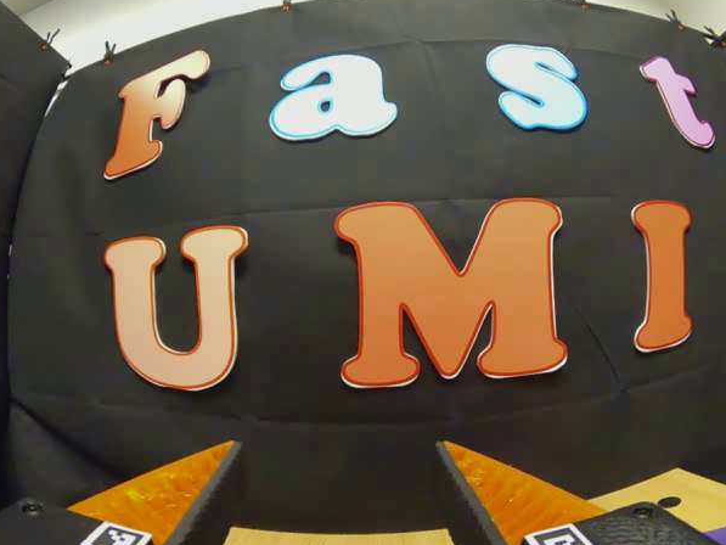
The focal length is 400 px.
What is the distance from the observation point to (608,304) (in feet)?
1.926

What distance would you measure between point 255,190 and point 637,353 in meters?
0.784

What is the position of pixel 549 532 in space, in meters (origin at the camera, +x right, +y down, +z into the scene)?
(0.050, 0.076, 0.071)

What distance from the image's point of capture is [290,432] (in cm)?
61.6

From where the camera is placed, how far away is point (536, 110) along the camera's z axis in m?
0.651

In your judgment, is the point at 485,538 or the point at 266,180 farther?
the point at 266,180

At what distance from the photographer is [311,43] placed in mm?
733

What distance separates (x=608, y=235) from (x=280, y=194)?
1.968ft

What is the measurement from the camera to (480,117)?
2.164ft

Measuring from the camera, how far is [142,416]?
64.0cm

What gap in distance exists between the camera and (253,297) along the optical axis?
0.640 m

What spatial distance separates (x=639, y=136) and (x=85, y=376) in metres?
1.317

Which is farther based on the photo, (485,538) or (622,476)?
(622,476)

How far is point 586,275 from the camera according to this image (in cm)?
59.5

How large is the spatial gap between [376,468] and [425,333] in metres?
0.292

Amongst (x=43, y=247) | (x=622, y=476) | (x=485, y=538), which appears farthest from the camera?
(x=43, y=247)

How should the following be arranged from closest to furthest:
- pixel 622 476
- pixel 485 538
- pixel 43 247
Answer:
pixel 485 538 → pixel 622 476 → pixel 43 247

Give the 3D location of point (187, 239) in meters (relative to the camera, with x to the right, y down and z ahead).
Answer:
(-0.320, -0.071, 0.660)

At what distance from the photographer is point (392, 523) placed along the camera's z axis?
1.996 feet

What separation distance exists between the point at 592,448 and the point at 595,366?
18.8 centimetres

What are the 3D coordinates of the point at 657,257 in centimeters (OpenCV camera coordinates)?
(55.8, -3.3, 58.1)

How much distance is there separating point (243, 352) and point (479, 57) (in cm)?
81.3
